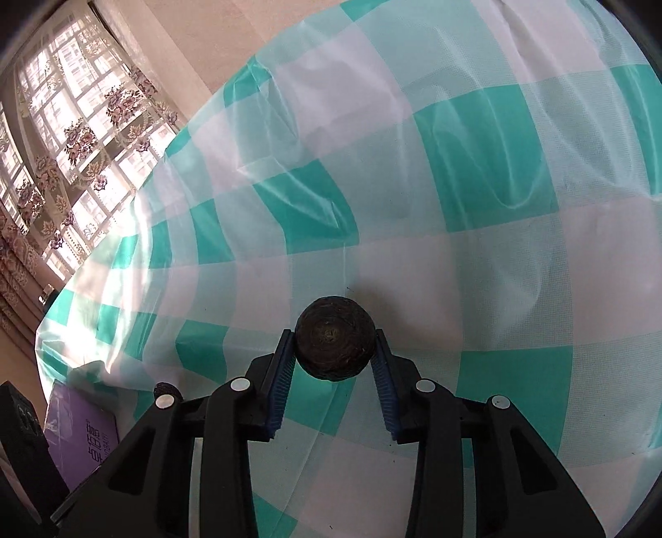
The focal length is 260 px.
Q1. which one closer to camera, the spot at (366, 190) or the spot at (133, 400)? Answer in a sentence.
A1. I'd say the spot at (366, 190).

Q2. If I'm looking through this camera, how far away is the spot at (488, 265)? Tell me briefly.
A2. About 95 mm from the camera.

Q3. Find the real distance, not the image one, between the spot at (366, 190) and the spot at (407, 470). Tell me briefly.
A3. Estimated: 138 mm.

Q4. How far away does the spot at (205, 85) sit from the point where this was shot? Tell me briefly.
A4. 461 mm.

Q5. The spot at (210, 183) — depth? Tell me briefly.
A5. 173 mm.

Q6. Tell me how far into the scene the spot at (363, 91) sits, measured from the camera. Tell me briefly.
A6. Depth: 93 mm.

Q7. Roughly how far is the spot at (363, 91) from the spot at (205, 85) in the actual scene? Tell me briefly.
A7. 650 mm

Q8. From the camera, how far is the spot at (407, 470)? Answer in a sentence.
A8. I'd say 87 mm.

